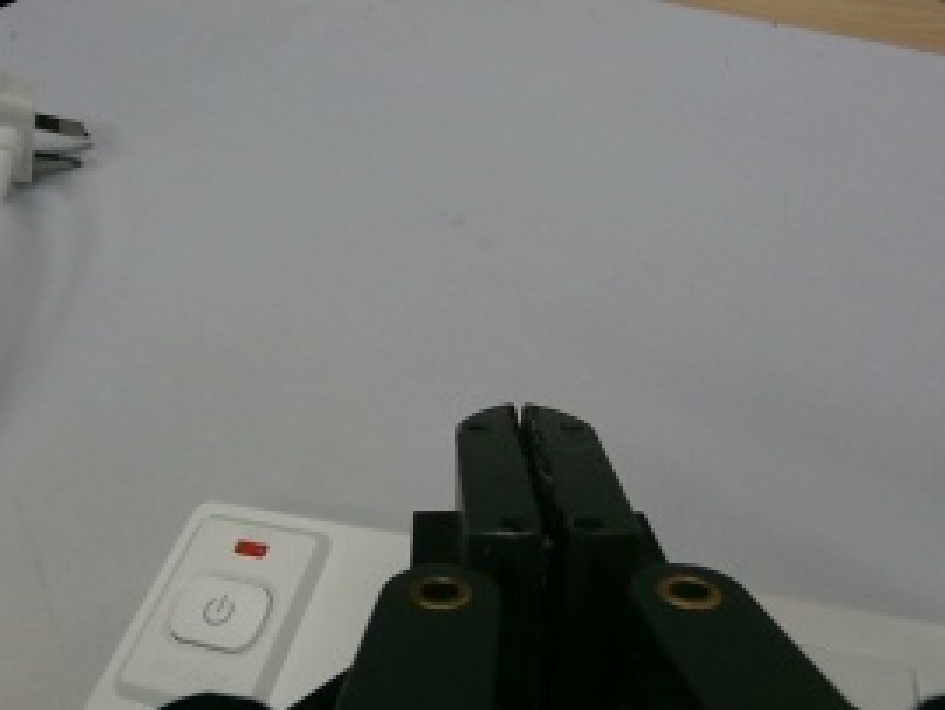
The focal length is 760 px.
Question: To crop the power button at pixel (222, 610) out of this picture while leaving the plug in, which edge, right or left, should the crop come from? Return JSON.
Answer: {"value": "right"}

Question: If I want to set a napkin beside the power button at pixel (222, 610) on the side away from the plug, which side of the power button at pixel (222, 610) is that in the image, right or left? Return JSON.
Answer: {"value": "right"}

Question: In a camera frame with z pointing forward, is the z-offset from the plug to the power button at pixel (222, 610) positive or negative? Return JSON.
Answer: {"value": "negative"}

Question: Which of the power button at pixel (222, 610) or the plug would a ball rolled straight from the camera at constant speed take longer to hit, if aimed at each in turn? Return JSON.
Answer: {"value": "the plug"}

